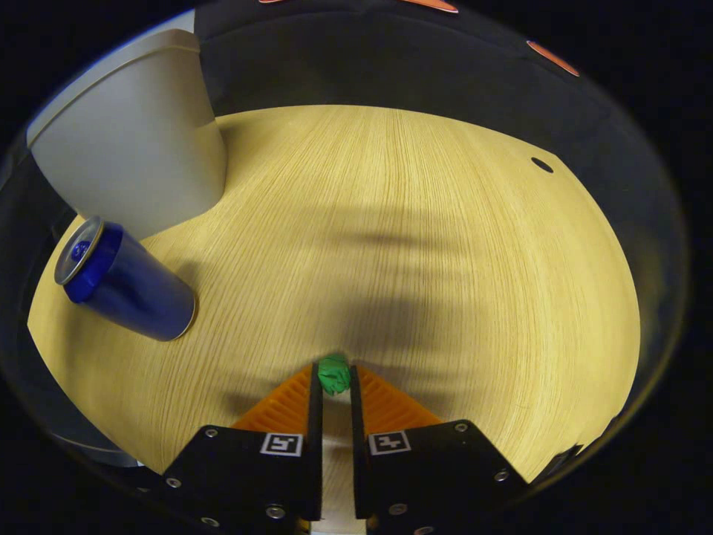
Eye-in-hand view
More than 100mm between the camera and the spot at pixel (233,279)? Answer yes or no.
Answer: yes
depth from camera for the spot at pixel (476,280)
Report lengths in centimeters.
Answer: 19.2
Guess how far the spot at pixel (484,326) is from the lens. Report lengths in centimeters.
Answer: 17.1
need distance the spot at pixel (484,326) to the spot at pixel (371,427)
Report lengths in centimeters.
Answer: 13.7
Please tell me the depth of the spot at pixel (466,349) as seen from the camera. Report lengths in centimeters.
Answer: 16.1
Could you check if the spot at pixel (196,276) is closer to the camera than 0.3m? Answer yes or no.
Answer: yes
